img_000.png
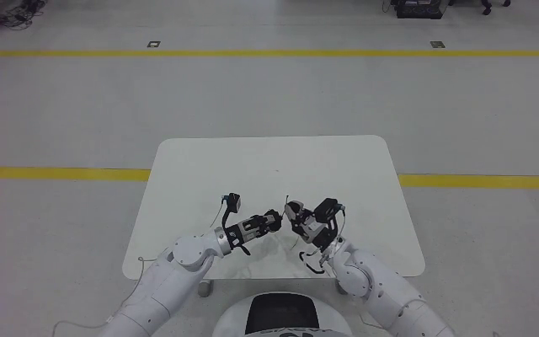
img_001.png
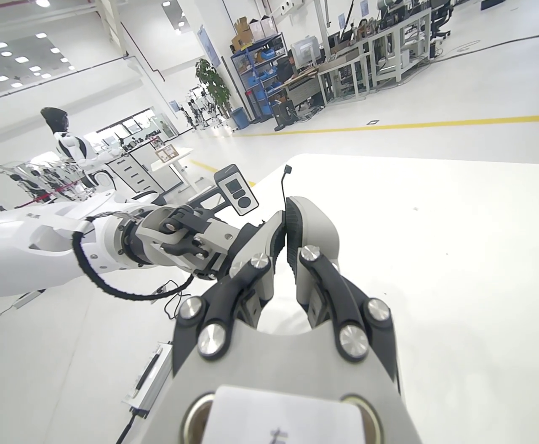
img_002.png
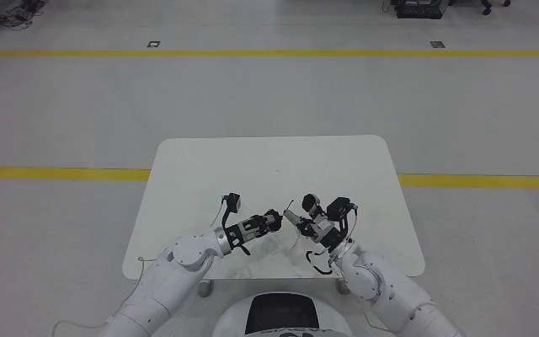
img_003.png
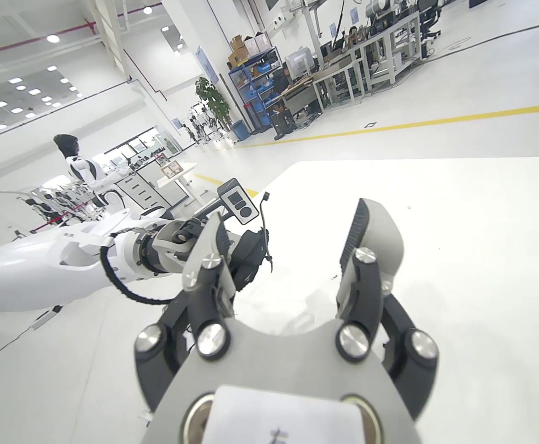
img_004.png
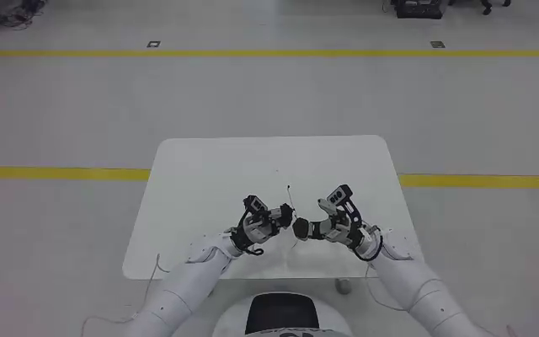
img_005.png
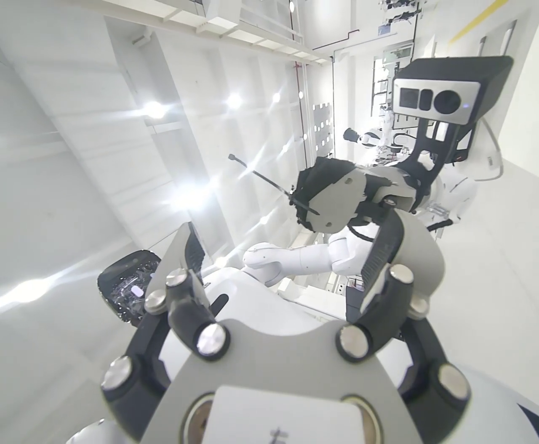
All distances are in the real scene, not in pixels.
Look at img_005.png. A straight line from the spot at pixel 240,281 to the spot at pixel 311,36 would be 8.096 meters long.
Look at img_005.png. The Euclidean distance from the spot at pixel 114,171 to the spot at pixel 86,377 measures 3.826 meters.
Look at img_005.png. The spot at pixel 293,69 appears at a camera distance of 6.630 meters.
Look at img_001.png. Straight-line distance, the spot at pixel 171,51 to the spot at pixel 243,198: 7.226 meters.
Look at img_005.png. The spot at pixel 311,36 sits 6.085 meters from the camera.
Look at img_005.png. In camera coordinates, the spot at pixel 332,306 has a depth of 5.100 meters.
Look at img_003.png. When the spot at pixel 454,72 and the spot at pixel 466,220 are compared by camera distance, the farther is the spot at pixel 454,72.
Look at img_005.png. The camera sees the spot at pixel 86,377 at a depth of 3.427 meters.
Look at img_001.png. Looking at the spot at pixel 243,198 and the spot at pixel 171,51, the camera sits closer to the spot at pixel 243,198.
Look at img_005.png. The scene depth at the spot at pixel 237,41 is 4.856 meters.
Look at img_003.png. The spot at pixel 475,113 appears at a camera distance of 1.699 meters.
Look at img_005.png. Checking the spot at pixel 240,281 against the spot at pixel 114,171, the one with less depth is the spot at pixel 240,281.
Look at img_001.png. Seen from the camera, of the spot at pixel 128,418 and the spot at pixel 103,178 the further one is the spot at pixel 103,178.
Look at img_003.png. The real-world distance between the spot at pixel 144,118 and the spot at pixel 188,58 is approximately 2.224 meters.
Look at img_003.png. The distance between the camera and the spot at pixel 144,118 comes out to 5.623 meters.
